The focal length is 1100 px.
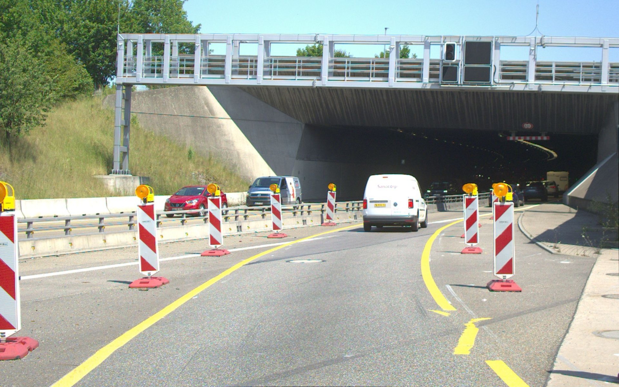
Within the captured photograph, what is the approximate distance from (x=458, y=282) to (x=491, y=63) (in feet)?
133

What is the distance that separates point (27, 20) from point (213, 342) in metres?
59.9

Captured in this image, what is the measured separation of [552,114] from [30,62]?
37.6 meters

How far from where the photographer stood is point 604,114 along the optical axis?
7592 cm

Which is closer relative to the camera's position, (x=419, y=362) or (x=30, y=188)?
(x=419, y=362)

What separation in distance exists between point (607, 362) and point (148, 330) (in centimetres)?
460

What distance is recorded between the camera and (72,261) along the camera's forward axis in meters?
21.6

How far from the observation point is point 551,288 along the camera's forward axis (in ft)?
53.4

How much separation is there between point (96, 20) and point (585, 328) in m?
67.5

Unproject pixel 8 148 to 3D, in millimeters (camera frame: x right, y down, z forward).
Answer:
(-15123, -2061, 55844)

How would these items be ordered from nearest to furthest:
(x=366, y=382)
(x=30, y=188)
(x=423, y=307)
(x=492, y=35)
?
(x=366, y=382), (x=423, y=307), (x=30, y=188), (x=492, y=35)

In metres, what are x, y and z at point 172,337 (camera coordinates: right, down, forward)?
(-1.32, 1.44, 10.81)

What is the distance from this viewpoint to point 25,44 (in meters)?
63.4

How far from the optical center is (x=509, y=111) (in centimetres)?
7763

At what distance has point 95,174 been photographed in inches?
2313

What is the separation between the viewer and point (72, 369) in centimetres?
883

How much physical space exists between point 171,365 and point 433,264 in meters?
12.3

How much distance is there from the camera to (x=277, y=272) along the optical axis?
19219mm

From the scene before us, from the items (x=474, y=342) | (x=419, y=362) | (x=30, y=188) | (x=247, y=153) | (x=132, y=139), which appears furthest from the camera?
(x=247, y=153)

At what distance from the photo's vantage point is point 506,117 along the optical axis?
7835 centimetres

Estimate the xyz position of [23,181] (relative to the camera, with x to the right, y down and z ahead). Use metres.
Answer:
(-13.84, -0.40, 53.76)

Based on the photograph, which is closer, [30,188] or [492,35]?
[30,188]

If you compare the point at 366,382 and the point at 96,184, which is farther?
the point at 96,184
